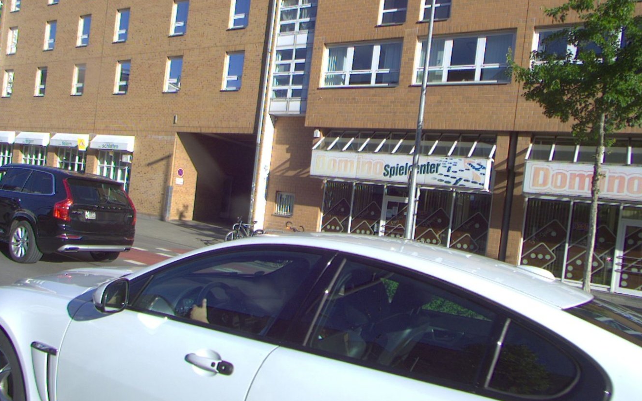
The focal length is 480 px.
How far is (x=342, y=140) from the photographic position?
19192mm

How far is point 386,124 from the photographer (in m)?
18.1

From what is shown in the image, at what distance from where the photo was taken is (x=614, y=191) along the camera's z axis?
1408 cm

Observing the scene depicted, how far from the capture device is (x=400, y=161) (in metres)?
17.2

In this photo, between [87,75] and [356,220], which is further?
[87,75]

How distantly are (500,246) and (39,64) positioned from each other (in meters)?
28.8

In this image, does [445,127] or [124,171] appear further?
[124,171]

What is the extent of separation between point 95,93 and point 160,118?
561 centimetres

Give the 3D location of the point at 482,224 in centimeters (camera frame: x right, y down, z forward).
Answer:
(567, 80, 1711)

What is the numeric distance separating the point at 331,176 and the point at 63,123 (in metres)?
18.7

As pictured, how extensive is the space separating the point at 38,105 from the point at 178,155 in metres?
12.4

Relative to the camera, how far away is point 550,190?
14.9 m

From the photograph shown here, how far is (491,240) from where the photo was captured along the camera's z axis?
54.8 ft

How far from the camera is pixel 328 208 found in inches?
796

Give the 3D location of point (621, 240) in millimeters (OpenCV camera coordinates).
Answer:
(9177, 1194, 15087)

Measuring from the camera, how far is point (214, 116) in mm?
22224

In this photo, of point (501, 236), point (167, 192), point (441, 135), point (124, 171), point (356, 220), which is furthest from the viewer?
point (124, 171)

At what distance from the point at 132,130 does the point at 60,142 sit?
5706 mm

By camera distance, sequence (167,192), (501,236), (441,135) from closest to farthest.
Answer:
(501,236), (441,135), (167,192)

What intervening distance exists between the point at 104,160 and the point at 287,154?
1175cm

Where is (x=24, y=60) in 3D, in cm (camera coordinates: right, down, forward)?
(-1923, -869, 3045)

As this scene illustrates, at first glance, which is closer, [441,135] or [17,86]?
[441,135]

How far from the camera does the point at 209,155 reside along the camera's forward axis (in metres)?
25.6
